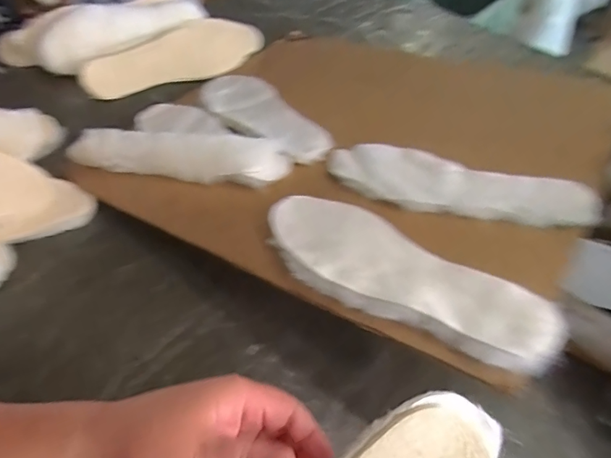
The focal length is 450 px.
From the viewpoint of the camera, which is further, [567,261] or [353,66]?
[353,66]

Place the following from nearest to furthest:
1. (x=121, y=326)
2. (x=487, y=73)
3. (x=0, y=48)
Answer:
(x=121, y=326) < (x=0, y=48) < (x=487, y=73)

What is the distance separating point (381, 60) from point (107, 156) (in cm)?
54.0

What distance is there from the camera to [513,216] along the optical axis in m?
0.455

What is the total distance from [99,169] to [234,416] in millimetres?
427

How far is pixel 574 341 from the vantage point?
44.8 centimetres

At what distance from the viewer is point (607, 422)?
1.477ft

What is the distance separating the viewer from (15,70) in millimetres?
726

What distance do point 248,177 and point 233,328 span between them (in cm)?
17.5

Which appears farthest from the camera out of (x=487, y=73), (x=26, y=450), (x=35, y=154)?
(x=487, y=73)

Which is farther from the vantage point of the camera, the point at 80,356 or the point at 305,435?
the point at 80,356

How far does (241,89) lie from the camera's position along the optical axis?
27.48 inches

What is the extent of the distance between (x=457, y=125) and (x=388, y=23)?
0.267 metres

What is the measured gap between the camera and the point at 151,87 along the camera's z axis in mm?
747

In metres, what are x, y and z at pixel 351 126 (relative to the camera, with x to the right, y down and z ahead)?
(0.096, -0.214, 0.945)

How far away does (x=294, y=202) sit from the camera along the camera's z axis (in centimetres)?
48.3

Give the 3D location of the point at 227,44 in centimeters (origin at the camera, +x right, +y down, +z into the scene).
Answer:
(-13.9, -32.8, 80.2)

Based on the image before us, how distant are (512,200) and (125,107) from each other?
0.594 m

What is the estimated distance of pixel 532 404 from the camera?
45.5 centimetres

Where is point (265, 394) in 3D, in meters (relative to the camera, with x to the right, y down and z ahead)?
(-0.025, 0.104, 0.284)

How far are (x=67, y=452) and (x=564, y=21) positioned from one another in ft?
8.821

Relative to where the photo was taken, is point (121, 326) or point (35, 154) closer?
point (121, 326)

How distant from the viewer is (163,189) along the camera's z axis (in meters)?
0.544
